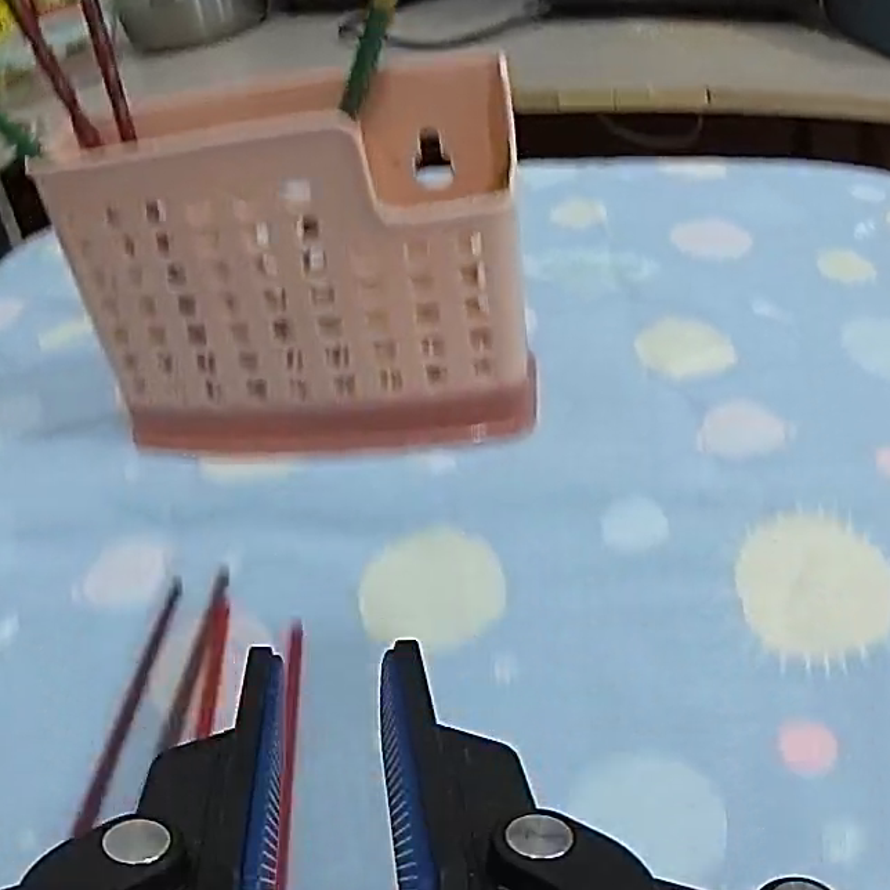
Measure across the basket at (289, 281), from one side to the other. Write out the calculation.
Real size ≈ 15.8 cm
Edge pixels: (265, 83), (301, 452)
Apparent size = √((301 - 265)² + (452 - 83)²) = 371 px
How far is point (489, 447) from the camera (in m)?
0.349
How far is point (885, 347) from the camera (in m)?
0.344
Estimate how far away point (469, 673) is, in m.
0.273
